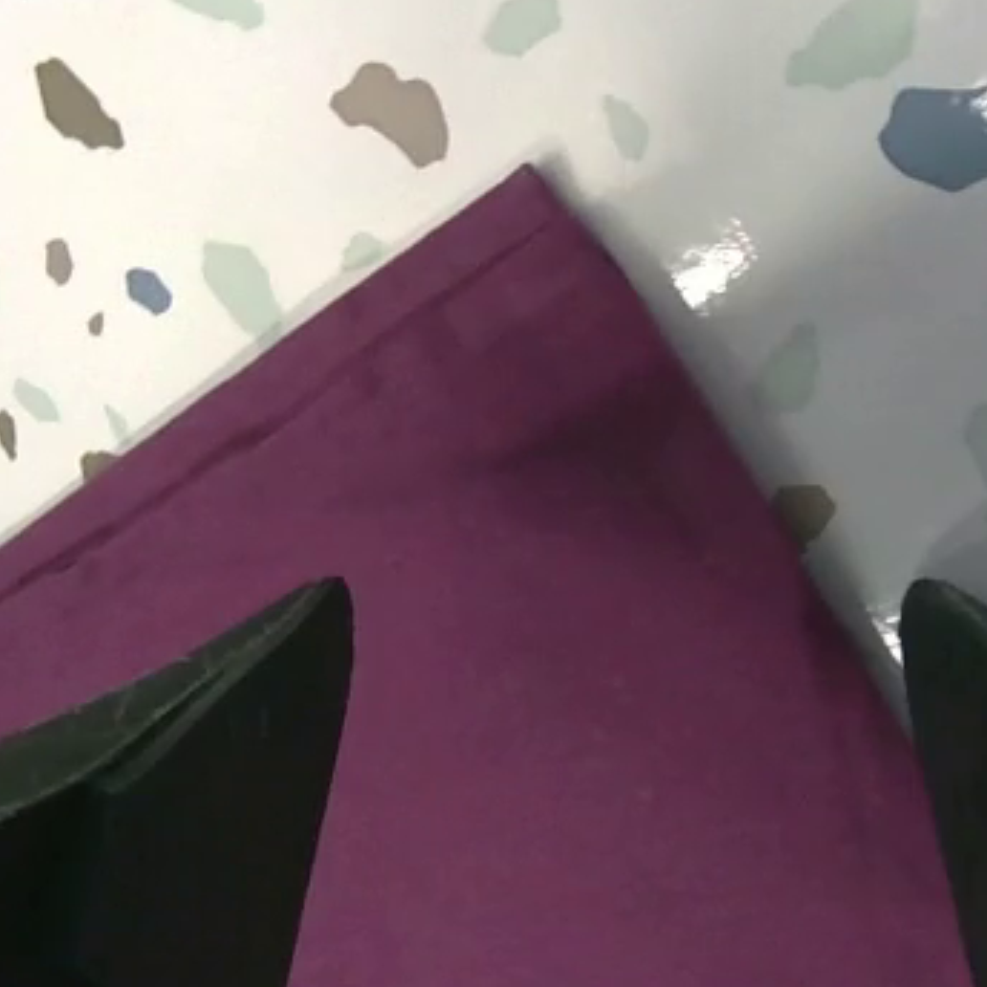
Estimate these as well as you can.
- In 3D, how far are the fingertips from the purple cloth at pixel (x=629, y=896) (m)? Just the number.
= 0.070
